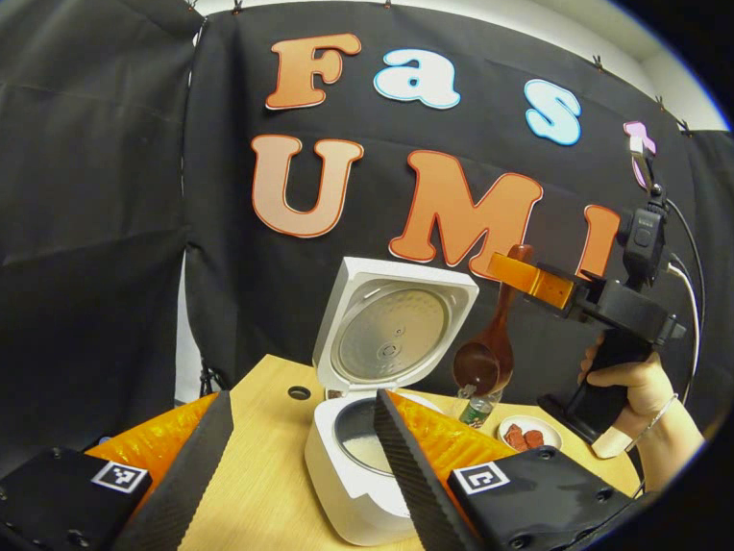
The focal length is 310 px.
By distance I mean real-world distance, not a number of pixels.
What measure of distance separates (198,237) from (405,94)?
0.748 m

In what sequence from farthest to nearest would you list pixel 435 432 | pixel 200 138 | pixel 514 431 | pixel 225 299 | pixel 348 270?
1. pixel 225 299
2. pixel 200 138
3. pixel 514 431
4. pixel 348 270
5. pixel 435 432

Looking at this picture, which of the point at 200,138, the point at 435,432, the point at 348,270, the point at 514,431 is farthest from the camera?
the point at 200,138

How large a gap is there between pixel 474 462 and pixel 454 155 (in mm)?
731

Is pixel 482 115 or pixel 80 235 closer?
pixel 80 235

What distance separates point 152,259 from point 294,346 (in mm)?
504

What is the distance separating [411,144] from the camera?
67.6cm

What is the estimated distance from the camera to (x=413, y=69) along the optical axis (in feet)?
2.066

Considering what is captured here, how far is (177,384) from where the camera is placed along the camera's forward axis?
3.122 ft

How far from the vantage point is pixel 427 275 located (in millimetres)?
407

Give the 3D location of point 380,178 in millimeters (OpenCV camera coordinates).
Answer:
(41, -260, 700)

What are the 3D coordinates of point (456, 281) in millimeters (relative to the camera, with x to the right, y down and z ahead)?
(130, 9, 428)

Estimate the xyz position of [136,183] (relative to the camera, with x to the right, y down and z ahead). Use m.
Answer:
(-0.549, -0.263, 0.562)

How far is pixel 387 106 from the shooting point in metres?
0.660

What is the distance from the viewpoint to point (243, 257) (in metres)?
0.851

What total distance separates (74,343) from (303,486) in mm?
587

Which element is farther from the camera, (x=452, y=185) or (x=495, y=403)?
(x=452, y=185)

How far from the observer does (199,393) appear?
3.194 ft

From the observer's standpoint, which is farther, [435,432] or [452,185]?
[452,185]

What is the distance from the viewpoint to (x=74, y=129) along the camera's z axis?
0.329 meters

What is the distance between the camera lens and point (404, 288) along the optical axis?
1.298ft

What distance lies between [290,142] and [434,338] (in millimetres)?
628

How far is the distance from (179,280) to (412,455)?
943 mm
